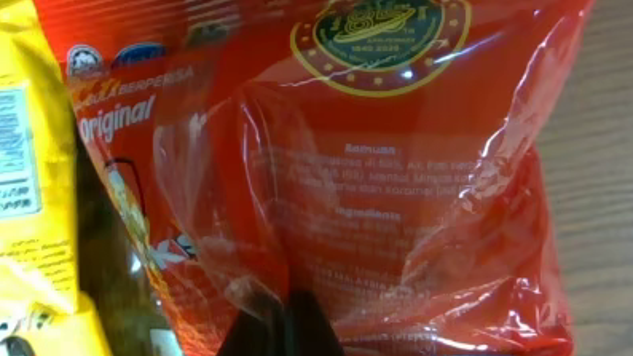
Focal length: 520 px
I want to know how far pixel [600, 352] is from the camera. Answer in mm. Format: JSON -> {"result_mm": 224}
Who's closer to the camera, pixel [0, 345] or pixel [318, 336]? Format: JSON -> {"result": "pixel [318, 336]"}
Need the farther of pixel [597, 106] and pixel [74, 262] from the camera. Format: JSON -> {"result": "pixel [597, 106]"}
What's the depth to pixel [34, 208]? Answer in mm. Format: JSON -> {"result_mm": 124}
